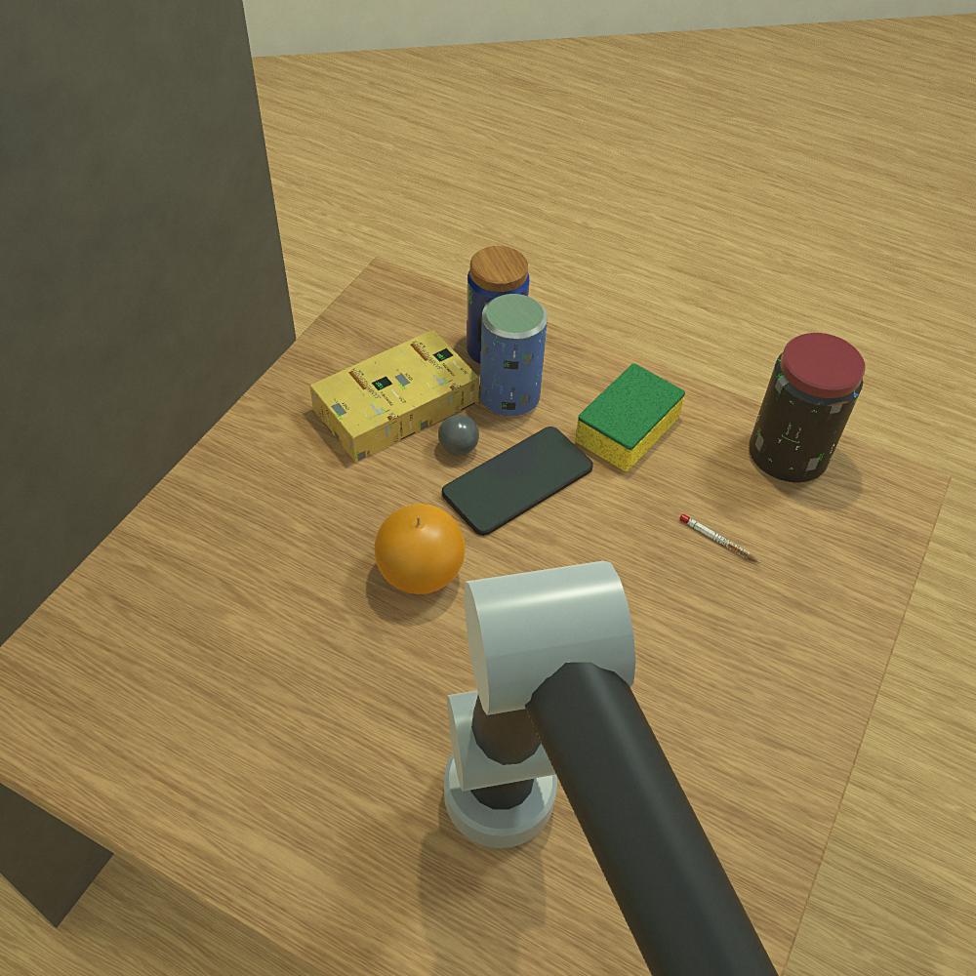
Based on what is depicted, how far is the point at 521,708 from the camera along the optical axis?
534mm

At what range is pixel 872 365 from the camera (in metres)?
2.365

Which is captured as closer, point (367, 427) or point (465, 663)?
point (465, 663)

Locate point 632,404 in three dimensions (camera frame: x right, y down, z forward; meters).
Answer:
(0.151, -0.087, 1.087)

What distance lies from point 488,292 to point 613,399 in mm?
172

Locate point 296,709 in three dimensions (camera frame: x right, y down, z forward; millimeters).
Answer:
(-166, 192, 906)

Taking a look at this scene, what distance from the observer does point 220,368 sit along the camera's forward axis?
136.7 centimetres

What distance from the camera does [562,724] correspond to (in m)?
0.509

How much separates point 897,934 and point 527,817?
1.064 m

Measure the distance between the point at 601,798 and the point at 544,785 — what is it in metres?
0.349

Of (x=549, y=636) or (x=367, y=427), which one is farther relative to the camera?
(x=367, y=427)

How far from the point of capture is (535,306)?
105.6 cm

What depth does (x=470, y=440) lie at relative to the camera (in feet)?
3.490

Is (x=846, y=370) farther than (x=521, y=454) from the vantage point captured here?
No

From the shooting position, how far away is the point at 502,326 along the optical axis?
103.7 centimetres

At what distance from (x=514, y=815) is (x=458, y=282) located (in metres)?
1.850

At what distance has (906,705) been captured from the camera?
1834 millimetres

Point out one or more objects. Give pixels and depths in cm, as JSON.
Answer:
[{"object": "box", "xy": [394, 394], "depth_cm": 108.9}, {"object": "can", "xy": [512, 354], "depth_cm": 105.0}]
